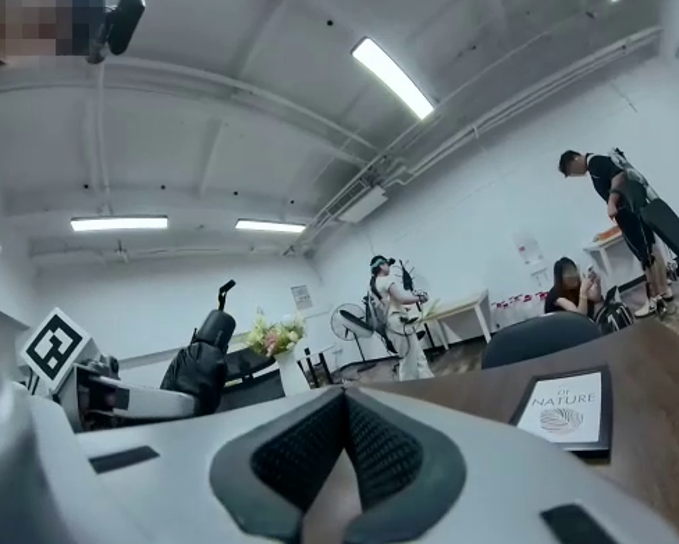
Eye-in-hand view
From the camera's point of view, which is nearer: the surface at [465, 178] or the surface at [312, 173]?
The surface at [465, 178].
From the camera's point of view, which is nearer: the surface at [386, 237] or the surface at [469, 253]?
The surface at [469, 253].
From the camera's point of view, which is nearer: the surface at [326, 173] or the surface at [267, 278]?
The surface at [326, 173].
Report the depth value at the surface at [400, 255].
3.5 m.
Judging from the image, how far is the surface at [386, 237] from the surface at [312, 173]?
1.6 m.
